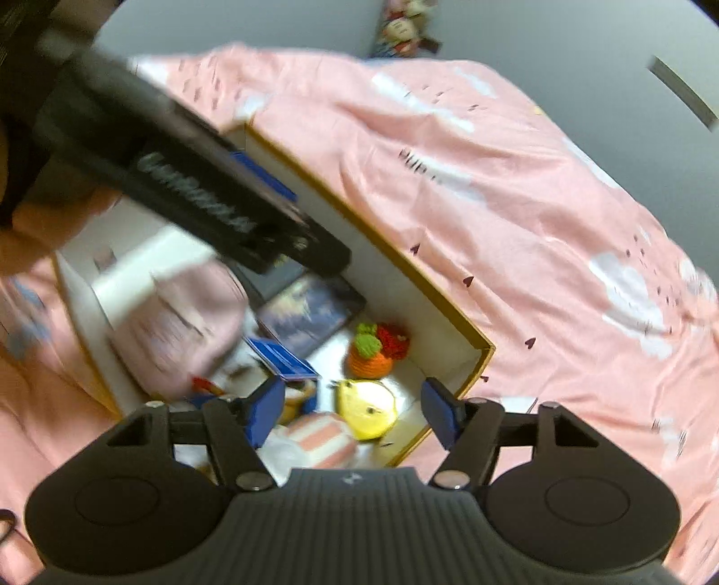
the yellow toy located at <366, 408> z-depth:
27 centimetres
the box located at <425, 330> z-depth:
27 centimetres
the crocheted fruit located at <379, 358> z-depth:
28 centimetres
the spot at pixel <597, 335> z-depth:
37 centimetres
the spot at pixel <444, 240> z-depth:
39 centimetres
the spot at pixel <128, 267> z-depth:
28 centimetres
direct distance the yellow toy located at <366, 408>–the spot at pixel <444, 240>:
22 centimetres
